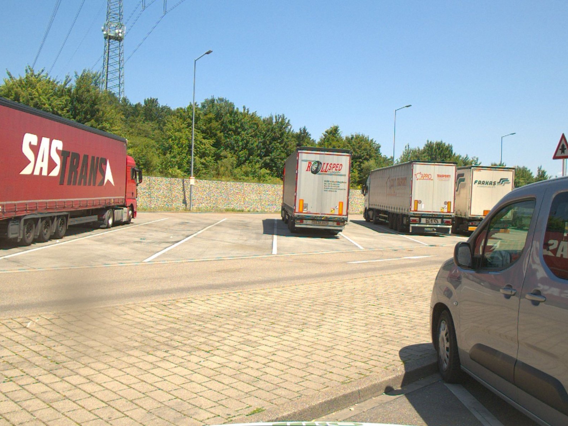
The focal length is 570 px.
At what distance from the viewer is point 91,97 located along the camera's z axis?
4484 centimetres

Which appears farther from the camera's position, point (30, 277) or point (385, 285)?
point (30, 277)

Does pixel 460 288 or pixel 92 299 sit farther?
pixel 92 299

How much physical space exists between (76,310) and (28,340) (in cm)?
151

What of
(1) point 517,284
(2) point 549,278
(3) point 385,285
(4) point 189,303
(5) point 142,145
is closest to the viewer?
(2) point 549,278

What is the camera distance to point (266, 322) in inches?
276

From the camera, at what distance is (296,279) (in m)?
11.7

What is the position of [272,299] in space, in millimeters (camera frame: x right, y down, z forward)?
(-178, 1242, 8610)

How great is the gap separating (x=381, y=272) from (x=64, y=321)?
27.4ft

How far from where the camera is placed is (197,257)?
1703 centimetres

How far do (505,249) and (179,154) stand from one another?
158 ft

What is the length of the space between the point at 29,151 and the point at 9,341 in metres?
12.8

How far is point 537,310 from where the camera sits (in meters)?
3.58

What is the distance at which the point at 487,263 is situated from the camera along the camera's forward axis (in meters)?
4.55

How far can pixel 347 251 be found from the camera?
66.9ft

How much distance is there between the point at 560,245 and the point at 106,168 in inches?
923

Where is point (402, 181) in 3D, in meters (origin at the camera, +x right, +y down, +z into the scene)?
(7.10, -1.77, 34.31)

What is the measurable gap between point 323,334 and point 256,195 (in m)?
47.9

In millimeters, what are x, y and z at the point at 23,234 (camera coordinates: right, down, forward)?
(-7767, 611, 17126)

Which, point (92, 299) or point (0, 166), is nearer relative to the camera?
point (92, 299)

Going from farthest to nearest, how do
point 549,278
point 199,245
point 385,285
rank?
point 199,245, point 385,285, point 549,278

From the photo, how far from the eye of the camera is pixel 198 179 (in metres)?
50.8

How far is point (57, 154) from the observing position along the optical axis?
19.4 m
